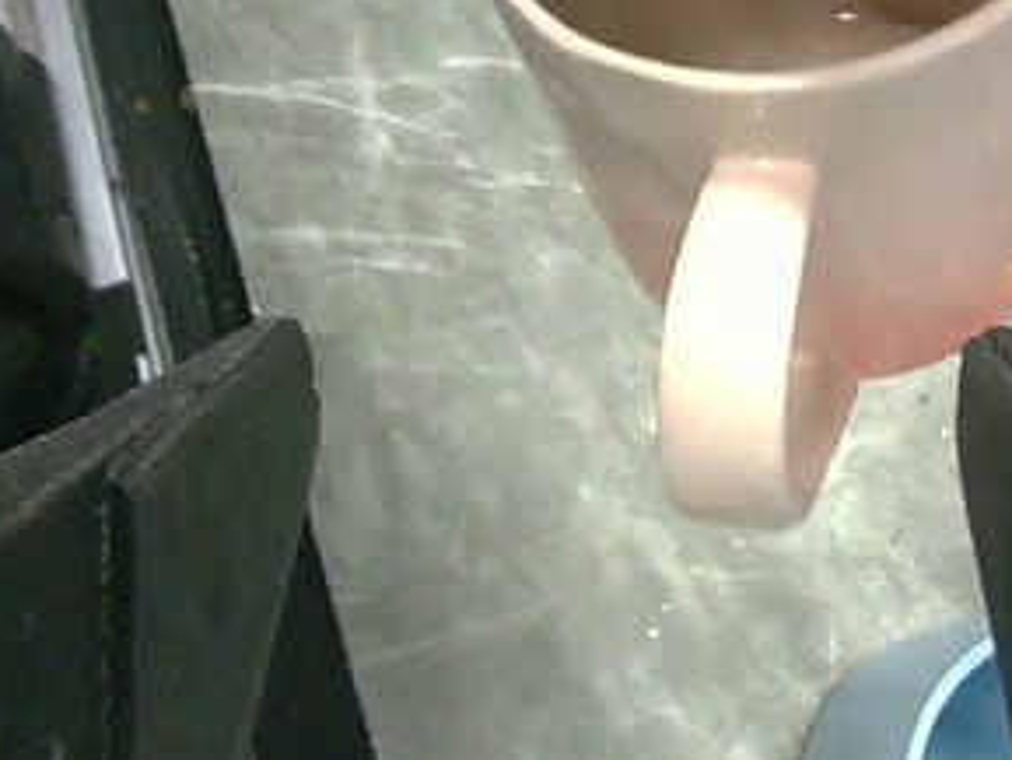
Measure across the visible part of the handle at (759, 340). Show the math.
True size ≈ 4.2 cm
Endpoints: (749, 527), (770, 163)
Size in the image = √((770 − 749)² + (527 − 163)²) = 365 px
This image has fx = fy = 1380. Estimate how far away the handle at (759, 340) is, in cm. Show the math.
Depth = focal length × true size ÷ size in the image = 1380 × 4.2 ÷ 365 = 15.9 cm
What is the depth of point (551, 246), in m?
0.430
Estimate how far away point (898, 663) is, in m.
0.356
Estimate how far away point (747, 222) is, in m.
0.155
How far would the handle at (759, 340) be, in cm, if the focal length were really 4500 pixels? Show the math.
Depth = focal length × true size ÷ size in the image = 4500 × 4.2 ÷ 365 = 51.8 cm
